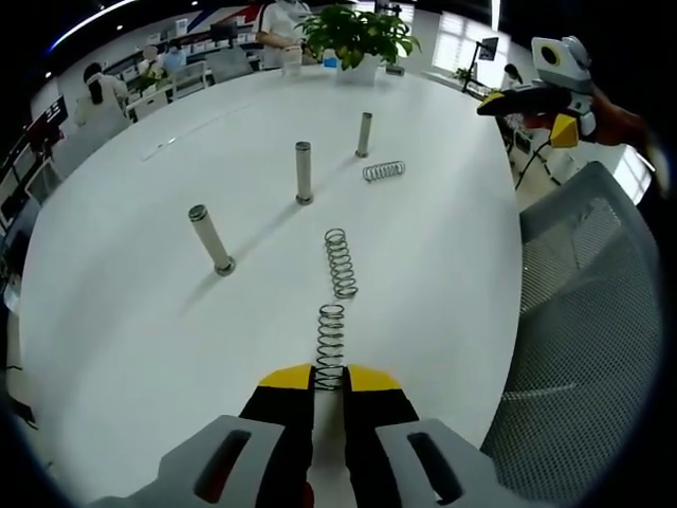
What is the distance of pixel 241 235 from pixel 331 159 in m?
0.146

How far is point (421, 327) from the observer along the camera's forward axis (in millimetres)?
139

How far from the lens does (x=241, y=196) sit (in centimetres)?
20.2

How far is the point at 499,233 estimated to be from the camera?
201mm

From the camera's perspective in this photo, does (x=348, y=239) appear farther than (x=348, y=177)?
No

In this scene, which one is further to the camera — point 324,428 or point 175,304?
point 175,304

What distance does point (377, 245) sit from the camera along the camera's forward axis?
17.6 cm

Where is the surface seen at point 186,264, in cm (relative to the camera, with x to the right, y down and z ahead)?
(-12.0, 0.0, 15.5)

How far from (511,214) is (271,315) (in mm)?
311

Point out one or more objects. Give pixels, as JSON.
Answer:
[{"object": "mesh chair", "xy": [575, 348]}]

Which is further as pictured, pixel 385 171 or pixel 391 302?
pixel 385 171

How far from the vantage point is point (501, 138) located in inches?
18.19

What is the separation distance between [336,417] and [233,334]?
81mm

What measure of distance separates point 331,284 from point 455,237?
0.128 meters

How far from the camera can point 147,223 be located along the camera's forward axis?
178mm

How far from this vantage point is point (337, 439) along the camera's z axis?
0.097m

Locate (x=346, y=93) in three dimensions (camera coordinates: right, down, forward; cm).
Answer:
(3.5, -45.7, 47.2)

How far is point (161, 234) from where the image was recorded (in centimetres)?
17.1
